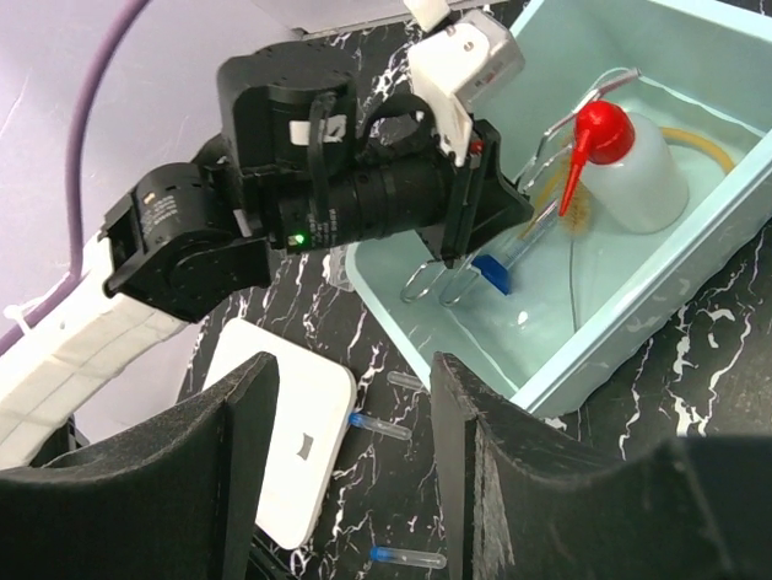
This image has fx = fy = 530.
1. my fingertips and the mint-green bin near <744, 74>: how far apart? (Unit: millimeters) Reply in plain English.
336 mm away.
